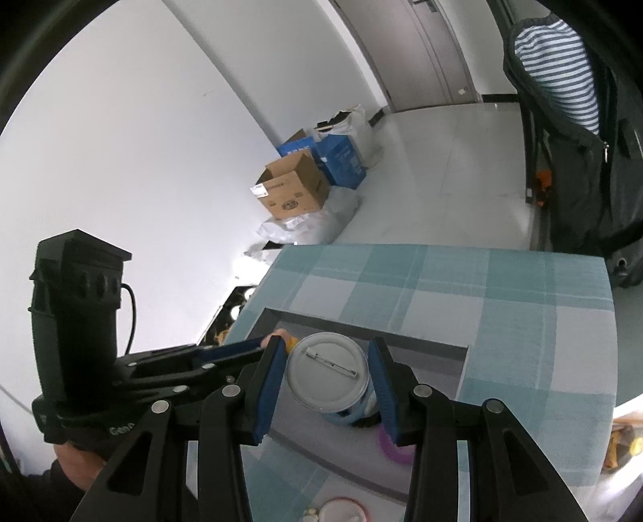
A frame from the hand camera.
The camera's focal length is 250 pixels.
As seen in the photo, which lies farther from the camera: the point at (412,386) or the point at (197,343)? Answer: Farther: the point at (197,343)
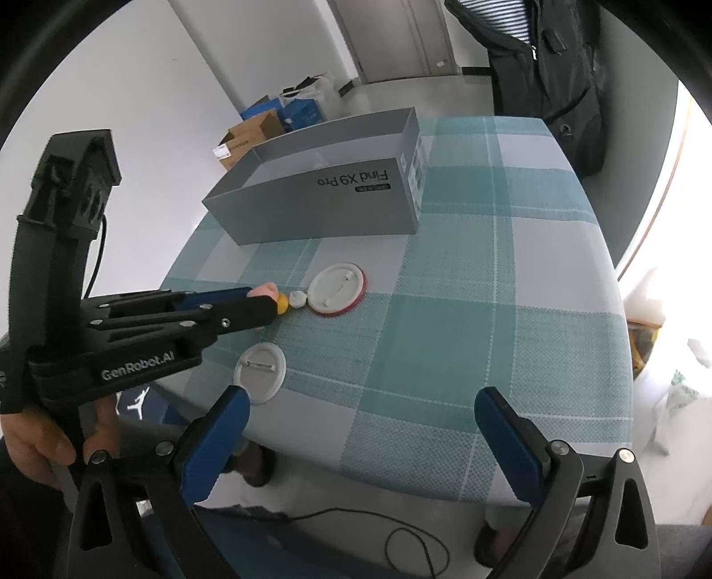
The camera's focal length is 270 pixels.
As seen in the photo, which lies farther from the camera: the point at (134,265) or the point at (553,360)? Answer: Farther: the point at (134,265)
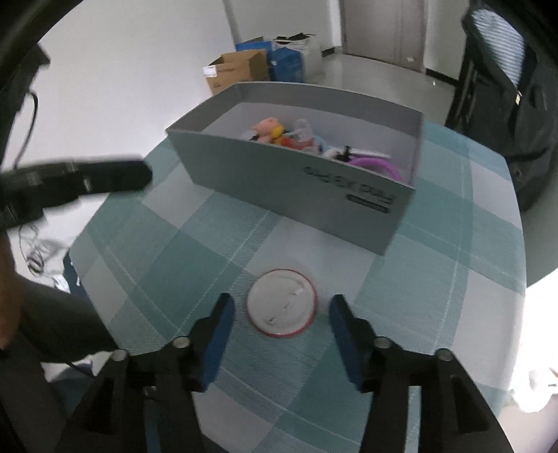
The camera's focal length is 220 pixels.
As seen in the photo, which lies farther from the camera: the point at (344,130) or the point at (203,332)? Answer: Farther: the point at (344,130)
